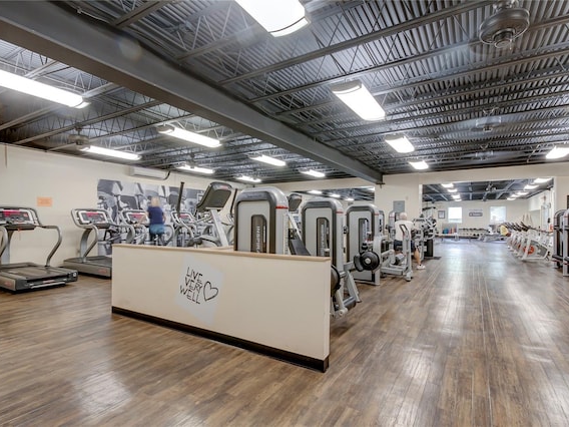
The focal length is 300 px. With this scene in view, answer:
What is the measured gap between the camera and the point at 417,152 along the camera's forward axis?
8.40m

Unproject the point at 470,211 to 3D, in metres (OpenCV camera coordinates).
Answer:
(13.21, -0.11, 21.01)

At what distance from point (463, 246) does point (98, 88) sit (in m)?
15.5

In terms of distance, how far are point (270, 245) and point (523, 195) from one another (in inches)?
834

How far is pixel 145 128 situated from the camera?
22.3ft

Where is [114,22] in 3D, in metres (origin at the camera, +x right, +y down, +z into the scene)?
(-1.65, -1.86, 2.96)

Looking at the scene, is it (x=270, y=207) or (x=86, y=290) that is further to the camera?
(x=86, y=290)

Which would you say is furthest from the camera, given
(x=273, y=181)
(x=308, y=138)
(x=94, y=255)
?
(x=273, y=181)

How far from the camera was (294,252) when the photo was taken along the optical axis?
135 inches

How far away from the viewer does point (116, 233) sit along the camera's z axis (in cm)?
773

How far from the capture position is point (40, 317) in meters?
3.83

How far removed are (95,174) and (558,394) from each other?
1009 cm

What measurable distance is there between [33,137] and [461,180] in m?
12.1

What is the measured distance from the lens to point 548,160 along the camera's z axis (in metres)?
9.01

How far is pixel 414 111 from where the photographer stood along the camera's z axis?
17.9 ft

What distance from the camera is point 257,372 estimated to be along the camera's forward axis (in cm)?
244

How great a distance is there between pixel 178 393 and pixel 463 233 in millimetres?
22713

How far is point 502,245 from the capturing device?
50.2 feet

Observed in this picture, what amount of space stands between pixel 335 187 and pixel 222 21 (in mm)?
9800

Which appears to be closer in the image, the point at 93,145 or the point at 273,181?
the point at 93,145

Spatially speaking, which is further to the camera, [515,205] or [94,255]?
[515,205]

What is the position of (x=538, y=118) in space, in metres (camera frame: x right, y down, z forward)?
(4.73, -1.76, 5.48)

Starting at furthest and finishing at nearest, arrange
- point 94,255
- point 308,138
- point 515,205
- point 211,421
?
point 515,205
point 94,255
point 308,138
point 211,421
